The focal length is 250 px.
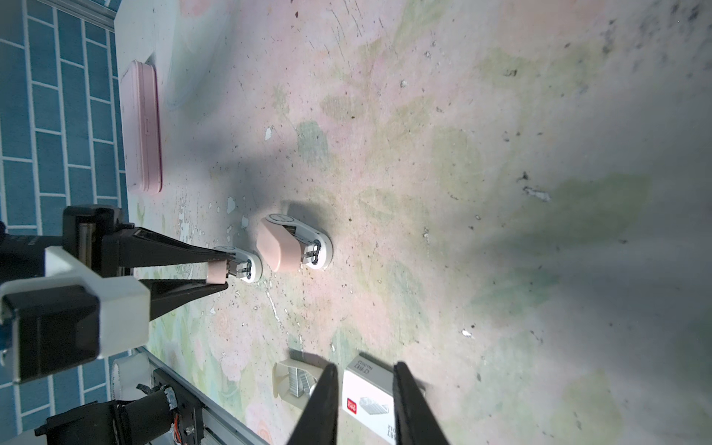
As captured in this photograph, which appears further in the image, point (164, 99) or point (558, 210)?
point (164, 99)

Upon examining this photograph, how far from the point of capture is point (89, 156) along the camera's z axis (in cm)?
57.8

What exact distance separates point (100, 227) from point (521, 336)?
0.861 ft

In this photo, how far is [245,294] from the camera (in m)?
0.287

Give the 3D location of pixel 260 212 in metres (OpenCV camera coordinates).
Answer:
(-0.106, -0.020, 0.261)

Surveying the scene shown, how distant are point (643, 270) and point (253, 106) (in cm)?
30.8

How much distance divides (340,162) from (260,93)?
0.132m

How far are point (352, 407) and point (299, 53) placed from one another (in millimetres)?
266

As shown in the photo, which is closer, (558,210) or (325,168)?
(558,210)

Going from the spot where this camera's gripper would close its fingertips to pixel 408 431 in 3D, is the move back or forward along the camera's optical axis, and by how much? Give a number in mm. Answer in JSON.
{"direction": "back", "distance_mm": 30}

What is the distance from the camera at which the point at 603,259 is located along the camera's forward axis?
0.108m

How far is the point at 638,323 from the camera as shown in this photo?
0.103 metres

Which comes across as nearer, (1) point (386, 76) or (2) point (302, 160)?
(1) point (386, 76)

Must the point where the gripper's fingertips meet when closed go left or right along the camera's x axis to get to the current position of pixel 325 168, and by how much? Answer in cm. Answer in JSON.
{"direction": "left", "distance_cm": 2.8}

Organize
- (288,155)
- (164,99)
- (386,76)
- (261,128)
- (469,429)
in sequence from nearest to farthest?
(469,429) → (386,76) → (288,155) → (261,128) → (164,99)

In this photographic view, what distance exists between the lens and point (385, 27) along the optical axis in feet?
0.543

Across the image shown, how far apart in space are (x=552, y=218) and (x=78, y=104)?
90.1 cm

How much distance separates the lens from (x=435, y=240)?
152 mm

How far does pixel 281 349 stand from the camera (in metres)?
0.251

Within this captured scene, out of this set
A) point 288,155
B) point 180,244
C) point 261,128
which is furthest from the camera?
point 261,128

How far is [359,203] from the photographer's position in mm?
184

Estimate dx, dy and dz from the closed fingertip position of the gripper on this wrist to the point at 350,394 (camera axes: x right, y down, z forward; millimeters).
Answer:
(-7, 56, 82)

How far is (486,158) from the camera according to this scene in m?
0.134

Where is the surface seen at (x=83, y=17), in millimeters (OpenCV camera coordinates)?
(-640, -465, 580)

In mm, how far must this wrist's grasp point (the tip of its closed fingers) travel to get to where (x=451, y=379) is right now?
84

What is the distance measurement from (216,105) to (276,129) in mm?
131

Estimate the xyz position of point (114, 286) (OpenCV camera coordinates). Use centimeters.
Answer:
(-11.3, 2.3, 11.4)
